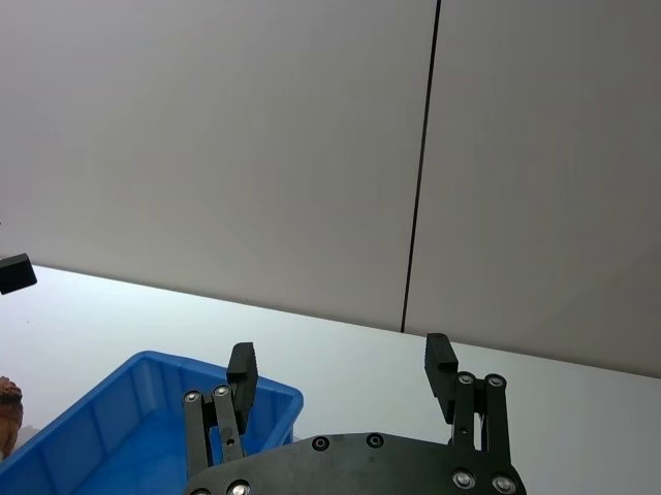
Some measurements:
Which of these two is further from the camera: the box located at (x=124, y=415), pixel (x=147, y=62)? Pixel (x=147, y=62) is more distant.
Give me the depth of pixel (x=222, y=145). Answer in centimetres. It's roughly 55.1 cm from the lens.
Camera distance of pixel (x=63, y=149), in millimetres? About 620 mm.
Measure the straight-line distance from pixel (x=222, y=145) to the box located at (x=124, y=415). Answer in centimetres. roughly 34.6 cm
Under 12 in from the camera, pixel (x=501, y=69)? No.
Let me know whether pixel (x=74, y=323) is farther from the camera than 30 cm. Yes.
